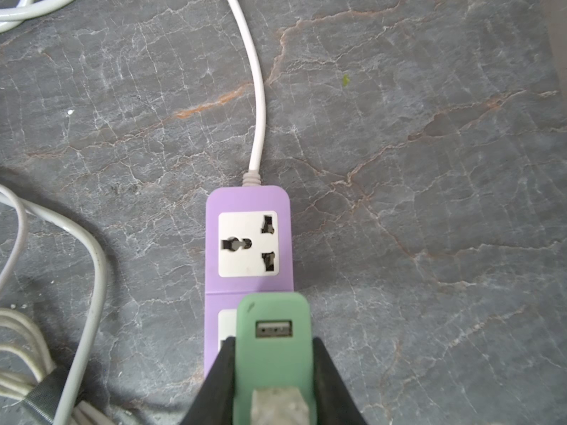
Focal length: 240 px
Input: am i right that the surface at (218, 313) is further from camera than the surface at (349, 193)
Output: No
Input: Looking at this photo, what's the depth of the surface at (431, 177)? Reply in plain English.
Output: The surface at (431, 177) appears at a camera distance of 17.4 centimeters.
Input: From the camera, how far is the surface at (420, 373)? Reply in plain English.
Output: The camera sees the surface at (420, 373) at a depth of 15.3 centimeters.
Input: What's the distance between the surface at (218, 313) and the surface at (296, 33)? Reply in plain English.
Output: The surface at (218, 313) and the surface at (296, 33) sit about 19.9 centimeters from each other.
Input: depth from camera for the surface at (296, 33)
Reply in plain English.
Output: Relative to the camera, the surface at (296, 33) sits at a depth of 19.0 centimeters.
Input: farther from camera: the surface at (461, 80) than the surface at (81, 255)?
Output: Yes
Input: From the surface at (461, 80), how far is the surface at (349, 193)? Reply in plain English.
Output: A straight line from the surface at (461, 80) to the surface at (349, 193) would be 12.3 centimeters long.
